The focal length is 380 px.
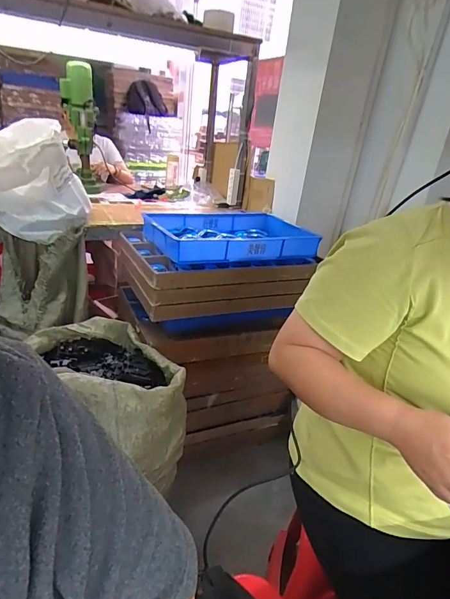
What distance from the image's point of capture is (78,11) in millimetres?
1117

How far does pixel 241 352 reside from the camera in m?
1.32

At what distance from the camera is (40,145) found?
3.808 feet

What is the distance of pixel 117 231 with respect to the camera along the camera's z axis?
4.488 ft

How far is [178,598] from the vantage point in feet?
0.83

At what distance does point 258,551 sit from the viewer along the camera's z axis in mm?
1266

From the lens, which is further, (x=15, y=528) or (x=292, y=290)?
(x=292, y=290)

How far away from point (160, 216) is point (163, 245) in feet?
0.39

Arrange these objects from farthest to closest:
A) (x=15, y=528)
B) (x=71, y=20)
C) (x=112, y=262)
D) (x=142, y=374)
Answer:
(x=112, y=262) > (x=71, y=20) > (x=142, y=374) > (x=15, y=528)

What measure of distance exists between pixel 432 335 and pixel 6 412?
56.2cm

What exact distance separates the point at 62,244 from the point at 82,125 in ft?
2.12

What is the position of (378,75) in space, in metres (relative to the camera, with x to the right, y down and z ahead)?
(0.653, -0.958, 1.662)

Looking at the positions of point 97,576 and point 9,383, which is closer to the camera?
point 9,383

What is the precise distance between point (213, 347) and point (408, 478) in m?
0.74

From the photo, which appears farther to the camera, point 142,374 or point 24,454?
point 142,374

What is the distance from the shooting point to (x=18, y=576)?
15.6 cm

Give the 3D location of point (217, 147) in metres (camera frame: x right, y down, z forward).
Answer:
(-0.036, -0.731, 1.840)

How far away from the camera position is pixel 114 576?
0.21 meters

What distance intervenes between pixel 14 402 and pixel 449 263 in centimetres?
60.2

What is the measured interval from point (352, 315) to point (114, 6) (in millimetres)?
1132

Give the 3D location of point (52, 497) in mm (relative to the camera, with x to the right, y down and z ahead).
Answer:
(-80, 92, 171)

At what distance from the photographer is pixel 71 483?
0.19 metres

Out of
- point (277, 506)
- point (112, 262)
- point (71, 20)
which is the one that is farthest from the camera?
point (112, 262)
